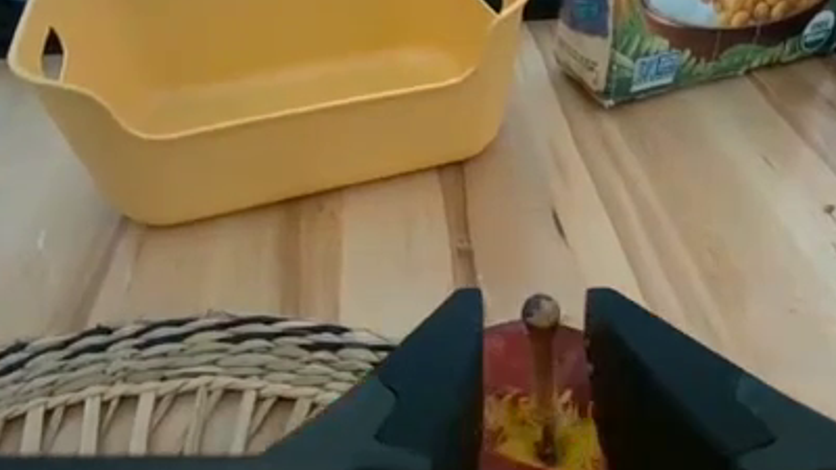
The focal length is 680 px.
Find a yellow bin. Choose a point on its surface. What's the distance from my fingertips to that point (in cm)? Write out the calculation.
Where the fingertips would meet: pixel (543, 311), depth ~ 10.9 cm
Yellow bin: pixel (276, 55), depth ~ 37.1 cm
Forward = object depth - fingertip depth = 37.1 - 10.9 = 26.2 cm
Right of the fingertips ~ -12.0 cm
Down from the fingertips ~ -9.5 cm
Straight-line distance = sqrt(forward**2 + right**2 + down**2) = sqrt(26.2**2 + (-12.0)**2 + (-9.5)**2) = 30.3 cm
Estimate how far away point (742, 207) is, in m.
0.30
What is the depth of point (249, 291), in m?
0.26
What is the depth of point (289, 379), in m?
0.22
